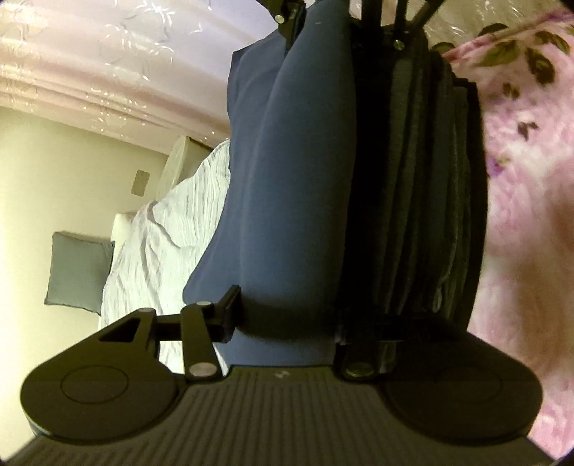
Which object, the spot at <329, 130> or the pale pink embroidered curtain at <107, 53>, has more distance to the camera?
pale pink embroidered curtain at <107, 53>
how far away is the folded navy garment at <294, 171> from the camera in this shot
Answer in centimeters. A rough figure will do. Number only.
12
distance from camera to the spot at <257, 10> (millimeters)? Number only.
633
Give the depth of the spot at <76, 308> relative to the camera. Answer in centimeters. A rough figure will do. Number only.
108
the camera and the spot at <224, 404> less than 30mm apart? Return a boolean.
false
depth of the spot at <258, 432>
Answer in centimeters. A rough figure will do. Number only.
4
